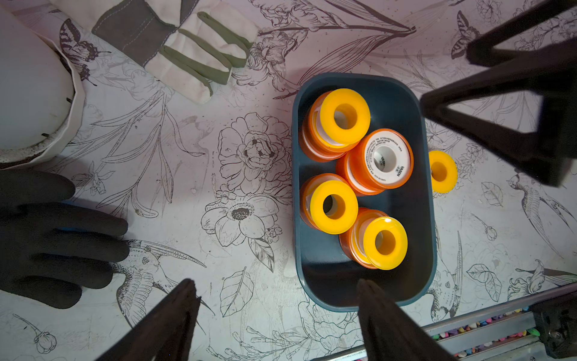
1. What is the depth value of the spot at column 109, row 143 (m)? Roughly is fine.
0.26 m, roughly.
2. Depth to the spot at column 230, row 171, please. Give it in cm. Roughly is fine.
Estimated at 27 cm.
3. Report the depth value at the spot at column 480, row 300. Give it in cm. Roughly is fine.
Maybe 30 cm.
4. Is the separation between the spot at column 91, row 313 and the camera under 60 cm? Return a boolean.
True
